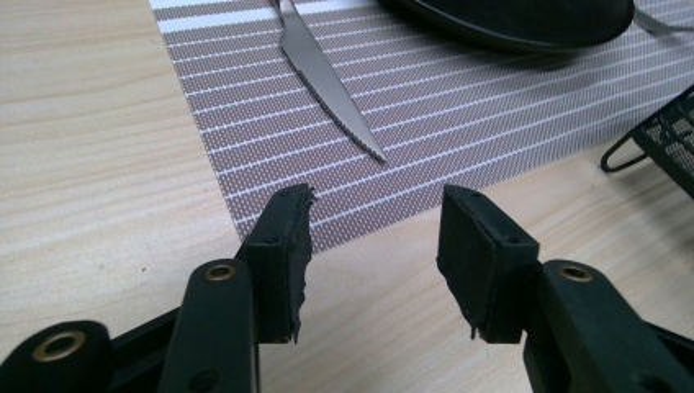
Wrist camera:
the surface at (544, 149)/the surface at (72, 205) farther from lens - the surface at (544, 149)
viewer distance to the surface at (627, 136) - 18 centimeters
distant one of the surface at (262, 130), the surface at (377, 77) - the surface at (377, 77)
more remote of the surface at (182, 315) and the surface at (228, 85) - the surface at (228, 85)
